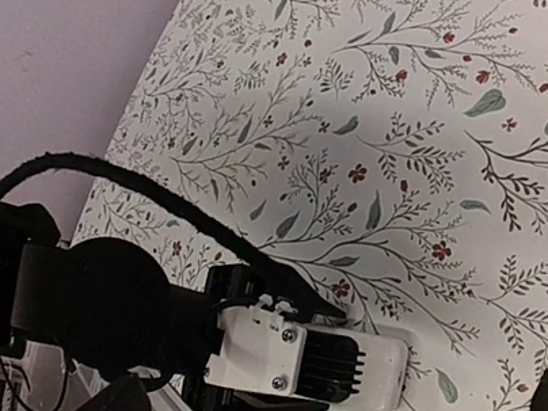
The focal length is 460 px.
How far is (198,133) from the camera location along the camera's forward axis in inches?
23.00

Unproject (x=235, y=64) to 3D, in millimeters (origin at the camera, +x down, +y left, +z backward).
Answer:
(-180, 52, -576)

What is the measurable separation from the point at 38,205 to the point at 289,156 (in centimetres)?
25.2

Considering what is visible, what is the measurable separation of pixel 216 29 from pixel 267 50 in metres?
0.162

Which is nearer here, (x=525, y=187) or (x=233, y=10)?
(x=525, y=187)

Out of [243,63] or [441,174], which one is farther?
[243,63]

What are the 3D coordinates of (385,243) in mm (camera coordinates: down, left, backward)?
(29, -84, -341)

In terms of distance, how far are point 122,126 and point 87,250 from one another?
25.29 inches

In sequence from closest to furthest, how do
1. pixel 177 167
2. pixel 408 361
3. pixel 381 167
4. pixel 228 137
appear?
pixel 408 361 → pixel 381 167 → pixel 228 137 → pixel 177 167

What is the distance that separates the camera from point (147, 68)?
79.3 cm

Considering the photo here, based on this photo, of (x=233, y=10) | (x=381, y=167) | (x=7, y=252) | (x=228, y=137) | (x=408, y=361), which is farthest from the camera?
(x=233, y=10)

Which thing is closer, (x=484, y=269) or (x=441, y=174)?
(x=484, y=269)

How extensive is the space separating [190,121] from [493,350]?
0.475 metres

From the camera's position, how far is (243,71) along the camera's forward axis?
556mm

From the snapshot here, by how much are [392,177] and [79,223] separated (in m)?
0.638

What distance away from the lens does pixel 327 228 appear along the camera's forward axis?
38.6 cm

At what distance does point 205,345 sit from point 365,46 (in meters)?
0.307

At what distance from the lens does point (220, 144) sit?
54.0cm

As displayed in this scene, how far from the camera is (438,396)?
276 mm

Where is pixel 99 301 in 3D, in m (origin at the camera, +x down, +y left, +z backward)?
(0.041, 0.074, -0.185)

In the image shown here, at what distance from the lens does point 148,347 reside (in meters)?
0.190

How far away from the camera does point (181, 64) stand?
2.281 ft

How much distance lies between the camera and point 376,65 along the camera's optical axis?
40.1 cm
